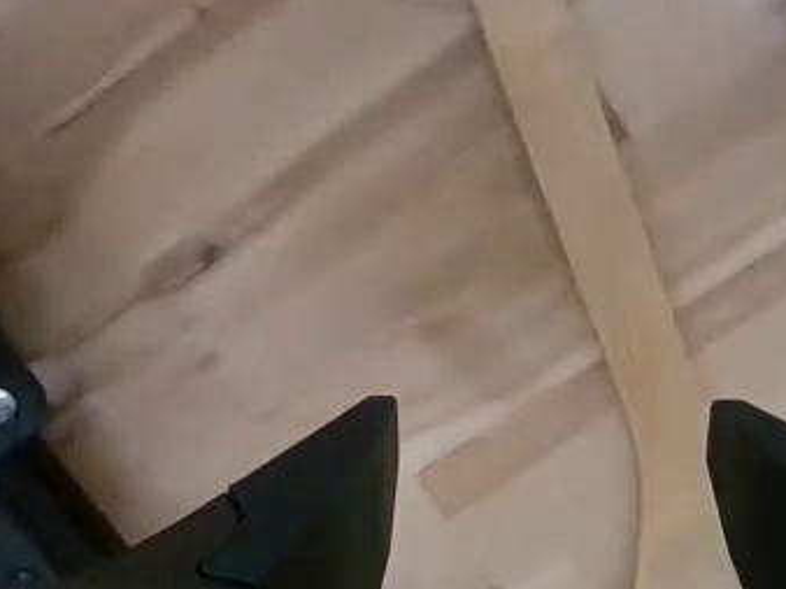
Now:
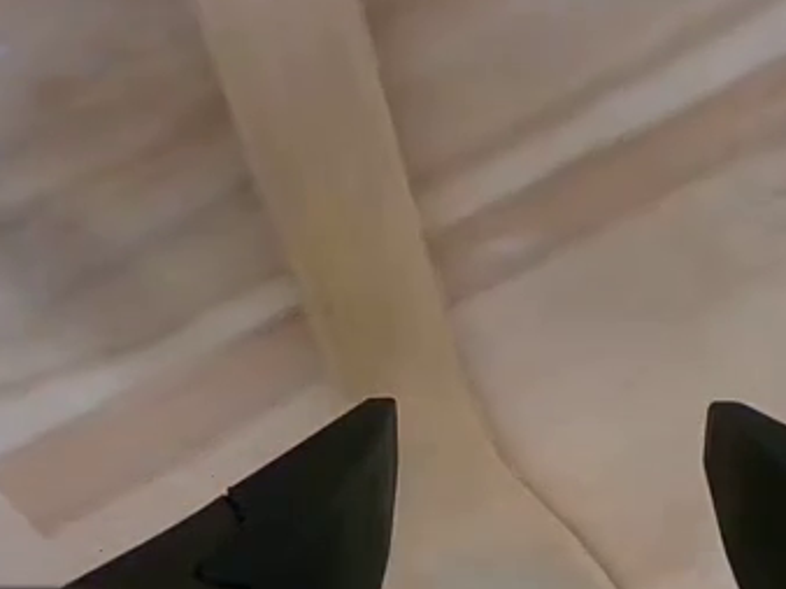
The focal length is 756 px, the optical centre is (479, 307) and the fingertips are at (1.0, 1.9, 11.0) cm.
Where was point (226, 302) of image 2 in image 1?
[557, 361]
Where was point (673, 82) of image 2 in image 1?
out of view
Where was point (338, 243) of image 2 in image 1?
[623, 318]
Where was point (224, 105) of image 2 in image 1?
[559, 243]
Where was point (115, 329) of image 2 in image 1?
[494, 382]
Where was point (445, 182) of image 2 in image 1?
[684, 279]
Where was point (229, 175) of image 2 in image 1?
[560, 284]
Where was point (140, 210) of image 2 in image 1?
[511, 310]
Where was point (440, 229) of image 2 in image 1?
[683, 306]
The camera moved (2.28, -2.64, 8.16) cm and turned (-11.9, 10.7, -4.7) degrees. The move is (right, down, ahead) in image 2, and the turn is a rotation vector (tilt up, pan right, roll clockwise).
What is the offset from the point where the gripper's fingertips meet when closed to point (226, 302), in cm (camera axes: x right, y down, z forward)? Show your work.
Match in image 1: (557, 361)
Lens distortion: small
Without the rotation = (557, 361) rotated by (11.9, -10.7, 4.7) degrees = (417, 203)
Shift in x = 417 - 226 = 191 px
Pixels from centre = 417 - 479 = -62 px
Depth = (focal length * move right - pixels from centre * move ahead) / shift = (756 * 2.28 - (-62) * 8.16) / 191 = (1723.68 - (-505.92)) / 191 = 2229.6 / 191 = 11.7 cm
Right of the camera = (x - centre x) * depth / focal length = (226 - 479) * 11.7 / 756 = -3.9 cm
Down from the camera = (y - centre y) * depth / focal length = (302 - 307) * 11.7 / 756 = -0.1 cm
Offset = (right, down, depth) - fingertips = (-3.9, -0.1, 11.7) - (1.0, 1.9, 11.0) = (-4.9, -2.0, 0.7) cm
If I closed now, would that point be between the fingertips? maybe
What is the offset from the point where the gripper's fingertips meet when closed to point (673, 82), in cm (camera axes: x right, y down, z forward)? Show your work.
Match in image 1: out of view, so can't triangulate
Depth: about 11.4 cm
Right of the camera = (x - centre x) * depth / focal length = (673 - 479) * 11.4 / 756 = 2.9 cm
Down from the camera = (y - centre y) * depth / focal length = (82 - 307) * 11.4 / 756 = -3.4 cm
Offset = (right, down, depth) - fingertips = (2.9, -3.4, 11.4) - (1.0, 1.9, 11.0) = (1.9, -5.3, 0.4) cm
If I closed now, would that point be between the fingertips? no
